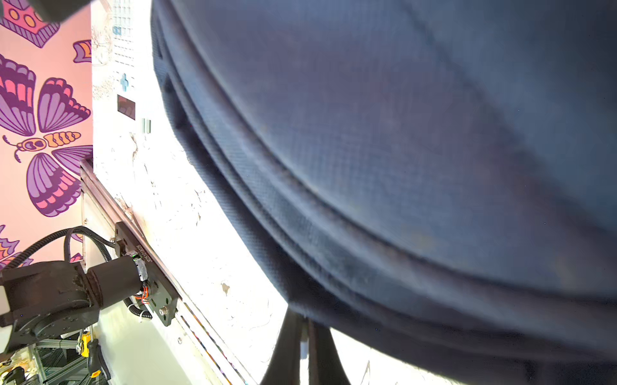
Question: Let me know the depth of pixel (199, 220). Report lengths in mm. Number only.
Answer: 273

Question: How far apart are pixel (52, 50) and pixel (362, 359) in real space, point to point in mm? Number only.
Answer: 657

Question: Given pixel (58, 179) and pixel (362, 359), return the one farther from the camera.
Answer: pixel (58, 179)

Question: What distance is pixel (88, 158) from the camera at in mm? Number only.
Answer: 508

Question: what depth is pixel (52, 149) at
Report lengths in mm. Number only.
Answer: 453

